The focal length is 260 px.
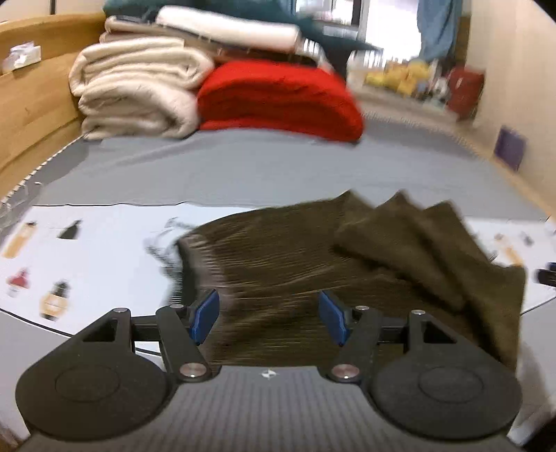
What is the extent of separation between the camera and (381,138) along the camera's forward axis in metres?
0.88

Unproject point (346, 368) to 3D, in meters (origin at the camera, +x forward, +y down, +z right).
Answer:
(0.061, 0.037, 0.020)

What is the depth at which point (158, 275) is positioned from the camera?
368 mm

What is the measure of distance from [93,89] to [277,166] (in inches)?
28.49

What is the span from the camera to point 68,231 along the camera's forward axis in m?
0.41

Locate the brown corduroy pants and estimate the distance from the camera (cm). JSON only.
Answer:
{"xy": [348, 264], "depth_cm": 39.0}

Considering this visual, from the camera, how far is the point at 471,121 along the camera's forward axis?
4.047ft

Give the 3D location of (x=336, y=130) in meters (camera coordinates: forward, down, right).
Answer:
(0.807, -0.339, 0.209)

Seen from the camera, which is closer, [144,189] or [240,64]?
[144,189]

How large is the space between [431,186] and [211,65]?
0.79 metres

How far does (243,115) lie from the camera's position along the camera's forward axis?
31.14 inches

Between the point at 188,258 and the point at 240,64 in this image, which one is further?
the point at 240,64

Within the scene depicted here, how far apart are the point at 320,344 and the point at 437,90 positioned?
175.1 cm

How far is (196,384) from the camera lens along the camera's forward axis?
0.178ft

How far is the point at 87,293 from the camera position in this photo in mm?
324

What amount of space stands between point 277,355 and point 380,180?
540 mm

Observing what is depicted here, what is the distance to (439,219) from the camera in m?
0.49
